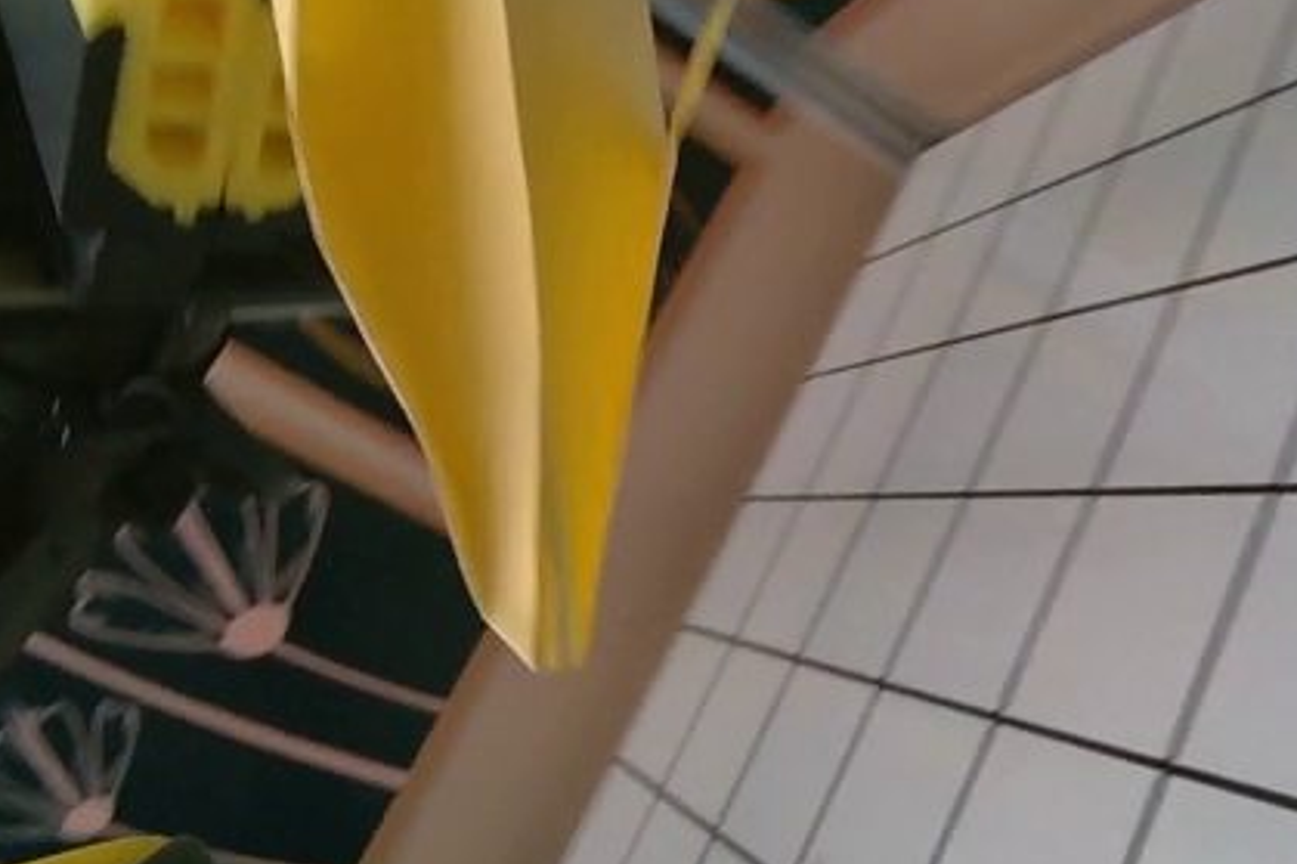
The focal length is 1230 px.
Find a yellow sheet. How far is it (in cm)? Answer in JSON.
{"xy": [459, 1], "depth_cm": 15.6}
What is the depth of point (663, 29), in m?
0.920
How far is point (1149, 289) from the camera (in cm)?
54.4
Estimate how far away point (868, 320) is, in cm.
84.6
